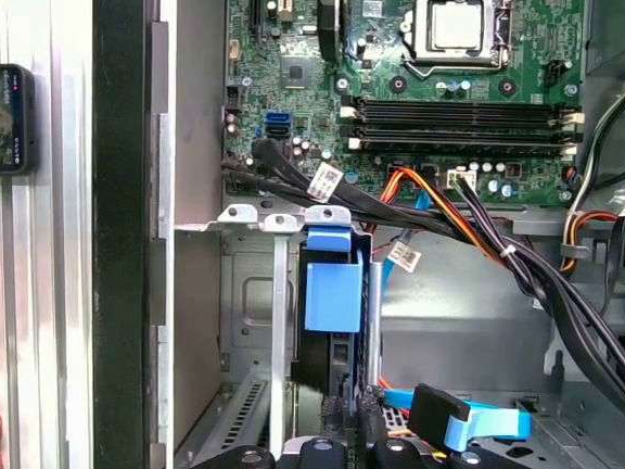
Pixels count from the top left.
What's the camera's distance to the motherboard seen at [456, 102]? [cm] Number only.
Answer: 28.9
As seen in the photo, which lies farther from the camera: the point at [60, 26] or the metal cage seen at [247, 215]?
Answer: point at [60, 26]
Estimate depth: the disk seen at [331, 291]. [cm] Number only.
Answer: 16.3
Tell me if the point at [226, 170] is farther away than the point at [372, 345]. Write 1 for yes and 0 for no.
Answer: 1
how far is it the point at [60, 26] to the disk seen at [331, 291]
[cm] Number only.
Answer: 31.0
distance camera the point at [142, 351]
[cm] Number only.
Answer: 15.1
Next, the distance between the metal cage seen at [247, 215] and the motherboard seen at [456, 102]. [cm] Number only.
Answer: 19.4
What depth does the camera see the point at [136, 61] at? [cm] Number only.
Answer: 14.7
